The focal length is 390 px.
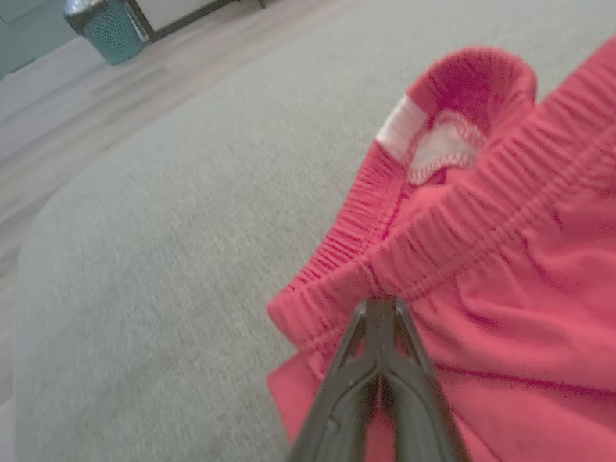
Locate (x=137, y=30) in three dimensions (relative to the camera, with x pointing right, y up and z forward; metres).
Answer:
(-0.712, 0.844, 1.864)

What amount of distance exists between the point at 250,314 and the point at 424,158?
9.0 cm

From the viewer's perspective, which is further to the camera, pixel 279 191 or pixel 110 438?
pixel 279 191

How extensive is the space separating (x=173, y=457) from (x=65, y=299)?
14.1 centimetres

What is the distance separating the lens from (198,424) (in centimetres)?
13.7

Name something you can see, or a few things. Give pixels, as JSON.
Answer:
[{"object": "elastic waistband", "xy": [500, 201]}]

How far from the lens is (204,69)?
149.8cm

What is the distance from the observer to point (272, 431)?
0.121m

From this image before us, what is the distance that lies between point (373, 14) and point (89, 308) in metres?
0.318

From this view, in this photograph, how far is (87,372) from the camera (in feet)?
0.610

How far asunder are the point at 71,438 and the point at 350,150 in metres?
0.181

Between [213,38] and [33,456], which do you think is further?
[213,38]

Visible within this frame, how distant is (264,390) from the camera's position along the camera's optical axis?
0.132 metres

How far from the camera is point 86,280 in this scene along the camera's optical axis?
237mm

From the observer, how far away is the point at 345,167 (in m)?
0.195

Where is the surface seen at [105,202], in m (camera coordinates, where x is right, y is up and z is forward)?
(-0.136, 0.018, 0.291)

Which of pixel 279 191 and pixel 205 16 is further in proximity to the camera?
pixel 205 16

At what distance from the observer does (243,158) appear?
246 millimetres
